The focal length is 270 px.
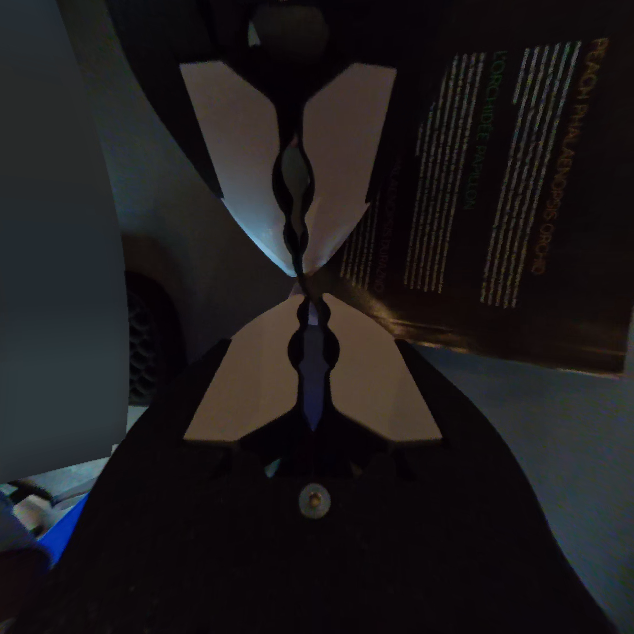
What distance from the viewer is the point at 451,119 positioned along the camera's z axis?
13.8 centimetres

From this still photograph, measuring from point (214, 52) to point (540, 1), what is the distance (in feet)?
0.498

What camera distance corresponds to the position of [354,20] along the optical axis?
6.8cm

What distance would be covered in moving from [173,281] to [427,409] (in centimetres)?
21.5

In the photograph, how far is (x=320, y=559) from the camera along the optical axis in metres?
0.043

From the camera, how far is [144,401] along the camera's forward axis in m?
0.238

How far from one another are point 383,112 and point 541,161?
0.104 metres

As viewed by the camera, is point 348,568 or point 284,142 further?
point 284,142

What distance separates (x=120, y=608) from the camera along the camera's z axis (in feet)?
0.124

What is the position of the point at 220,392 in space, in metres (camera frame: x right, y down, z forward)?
(-0.027, 0.021, 0.075)

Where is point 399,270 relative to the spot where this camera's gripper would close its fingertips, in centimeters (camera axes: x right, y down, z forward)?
(5.2, -1.8, 2.1)

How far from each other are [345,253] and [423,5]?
11.2 centimetres

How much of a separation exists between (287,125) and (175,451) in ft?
0.329

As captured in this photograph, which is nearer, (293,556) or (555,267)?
(293,556)

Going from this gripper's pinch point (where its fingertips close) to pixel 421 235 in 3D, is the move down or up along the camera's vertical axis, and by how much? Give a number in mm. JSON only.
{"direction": "up", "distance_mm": 37}

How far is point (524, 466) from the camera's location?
171 mm

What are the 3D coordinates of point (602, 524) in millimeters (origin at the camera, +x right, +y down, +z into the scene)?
(178, 129, 166)

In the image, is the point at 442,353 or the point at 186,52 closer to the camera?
the point at 186,52

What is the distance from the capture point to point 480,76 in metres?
0.131

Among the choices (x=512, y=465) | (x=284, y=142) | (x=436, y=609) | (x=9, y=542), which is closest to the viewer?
(x=436, y=609)

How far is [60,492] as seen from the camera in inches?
73.14

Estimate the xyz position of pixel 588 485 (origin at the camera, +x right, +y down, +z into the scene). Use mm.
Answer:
(166, 103, 162)

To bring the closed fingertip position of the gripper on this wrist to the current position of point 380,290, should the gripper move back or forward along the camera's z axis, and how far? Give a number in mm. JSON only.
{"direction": "forward", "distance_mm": 27}

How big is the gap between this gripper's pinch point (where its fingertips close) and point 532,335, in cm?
12.6

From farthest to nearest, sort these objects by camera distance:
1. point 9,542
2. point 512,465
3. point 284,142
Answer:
point 9,542, point 284,142, point 512,465

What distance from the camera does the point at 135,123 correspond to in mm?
193

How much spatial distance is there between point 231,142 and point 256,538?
0.108 metres
